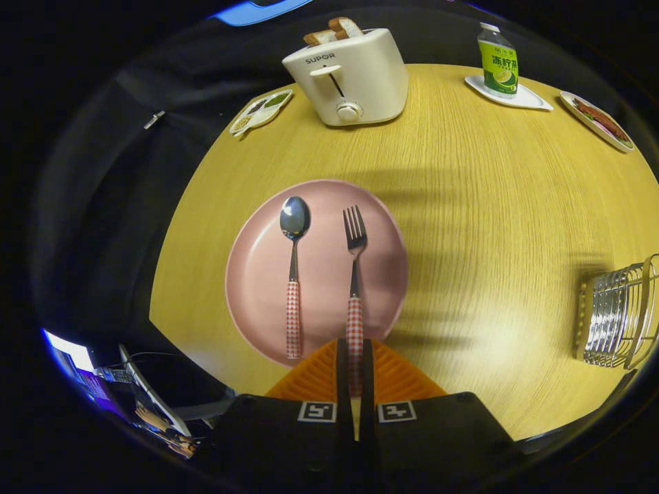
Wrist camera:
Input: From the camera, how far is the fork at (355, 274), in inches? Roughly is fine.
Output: 8 in
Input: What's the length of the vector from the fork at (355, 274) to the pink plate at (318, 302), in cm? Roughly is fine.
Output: 5 cm
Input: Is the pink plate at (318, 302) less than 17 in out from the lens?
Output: Yes
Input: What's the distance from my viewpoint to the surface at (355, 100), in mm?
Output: 226 mm
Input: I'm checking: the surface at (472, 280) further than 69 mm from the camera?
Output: Yes
